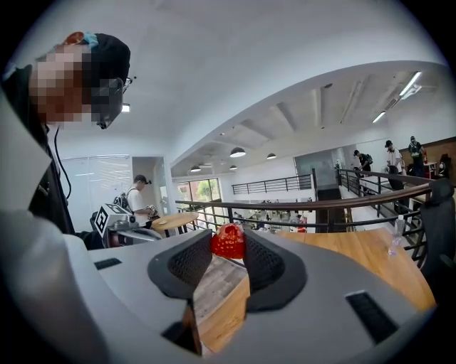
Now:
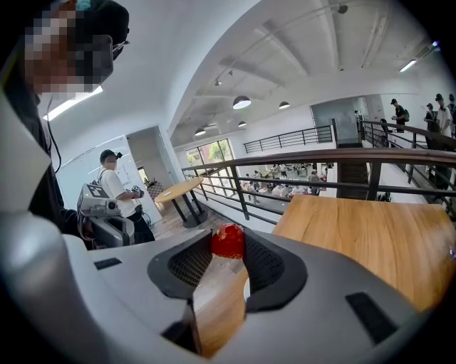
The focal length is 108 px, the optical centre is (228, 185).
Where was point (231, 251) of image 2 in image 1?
on the gripper
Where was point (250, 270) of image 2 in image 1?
on the gripper
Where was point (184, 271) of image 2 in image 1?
on the gripper
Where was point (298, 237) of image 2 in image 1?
hidden
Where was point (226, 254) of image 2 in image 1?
on the gripper
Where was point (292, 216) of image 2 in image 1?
hidden
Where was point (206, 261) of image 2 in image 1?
on the gripper
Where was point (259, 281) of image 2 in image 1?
on the gripper
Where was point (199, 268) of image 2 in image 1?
on the gripper
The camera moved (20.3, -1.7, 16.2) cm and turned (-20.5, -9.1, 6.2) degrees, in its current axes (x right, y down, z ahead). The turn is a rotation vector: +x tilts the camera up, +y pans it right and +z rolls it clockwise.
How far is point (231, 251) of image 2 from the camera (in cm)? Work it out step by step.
Same point in image 1: it moves with the camera, so can't triangulate
Depth by eye ≈ 10.4 cm
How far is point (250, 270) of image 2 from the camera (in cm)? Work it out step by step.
Same point in image 1: it moves with the camera, so can't triangulate
Depth by eye ≈ 9.1 cm
